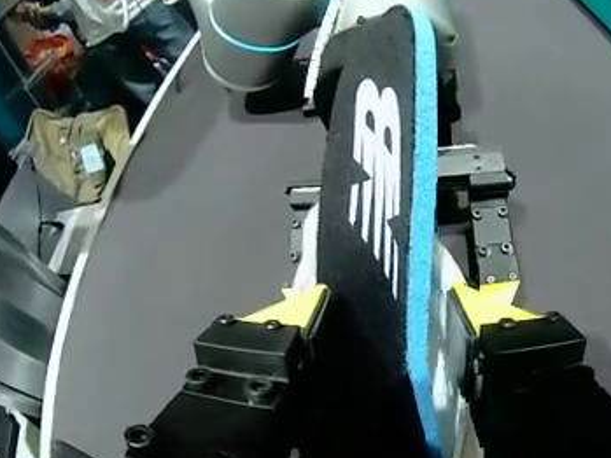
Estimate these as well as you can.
far object the surface at (533, 196) vs the surface at (238, 180) = the surface at (238, 180)
range the surface at (443, 149) to the surface at (238, 180) = 0.212 m
the surface at (205, 126) depth from viewpoint = 0.429 m
